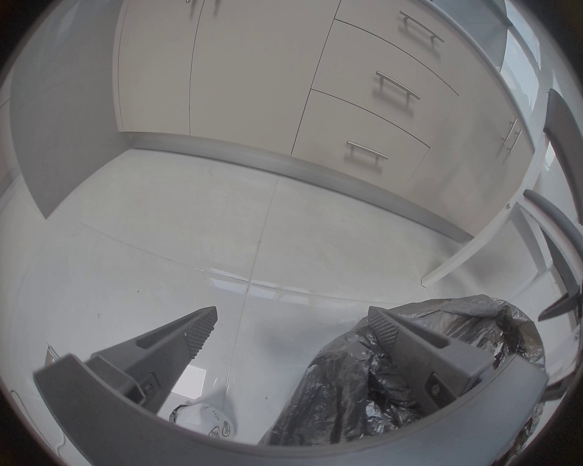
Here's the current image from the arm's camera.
Q: farther from camera: the point at <268, 198> or the point at <195, 268>?
A: point at <268, 198>
Q: Would the point at <223, 137> be more than 200 millimetres from the camera in this shot? (Y/N)
A: Y.
Q: camera to the point at <332, 234> distance pls
(in millimetres) Roughly is fine. Just the number.
A: 480
